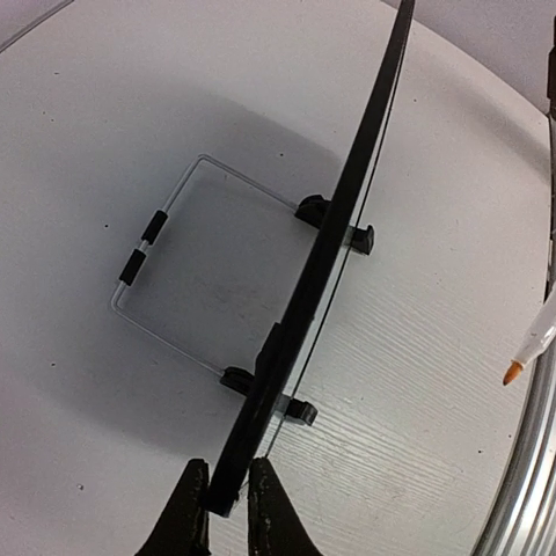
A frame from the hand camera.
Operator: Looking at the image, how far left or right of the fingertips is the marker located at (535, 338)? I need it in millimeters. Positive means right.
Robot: 85
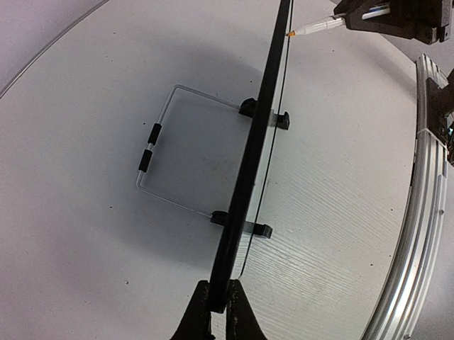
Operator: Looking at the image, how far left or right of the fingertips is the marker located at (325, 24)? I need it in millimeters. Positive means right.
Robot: 81
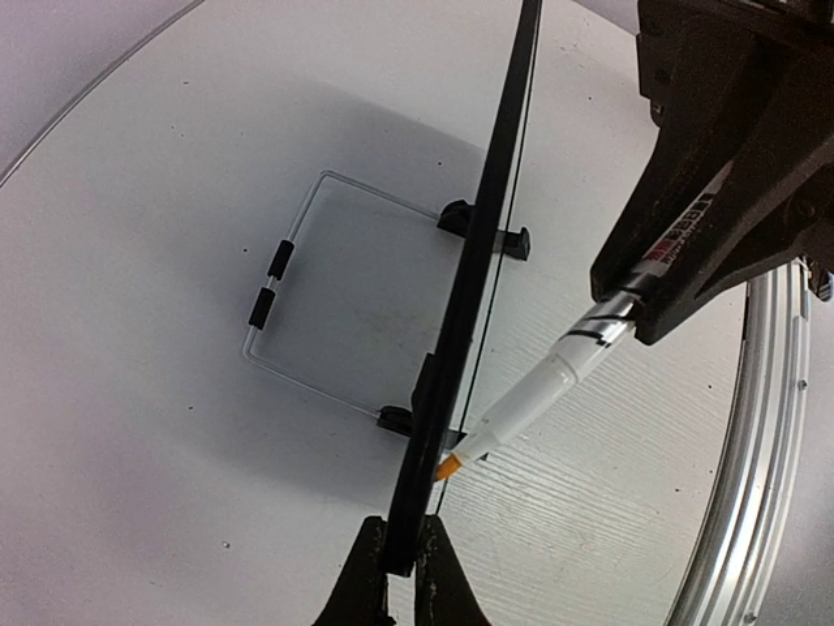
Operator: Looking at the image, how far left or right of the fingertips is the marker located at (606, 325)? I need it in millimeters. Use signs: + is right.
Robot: 42
